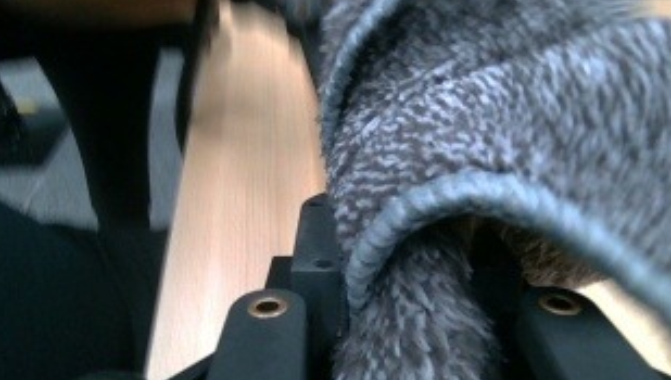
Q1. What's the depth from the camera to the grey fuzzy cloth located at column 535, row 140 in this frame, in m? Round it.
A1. 0.07 metres, roughly.

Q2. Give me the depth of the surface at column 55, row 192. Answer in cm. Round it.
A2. It's roughly 117 centimetres from the lens.

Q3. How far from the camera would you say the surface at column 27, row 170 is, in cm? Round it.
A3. Estimated at 123 centimetres.

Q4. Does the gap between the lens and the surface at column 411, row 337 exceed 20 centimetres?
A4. no

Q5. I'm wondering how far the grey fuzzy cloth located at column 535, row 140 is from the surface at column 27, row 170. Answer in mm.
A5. Around 1423 millimetres.

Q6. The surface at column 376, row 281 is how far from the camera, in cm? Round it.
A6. That's 7 centimetres.

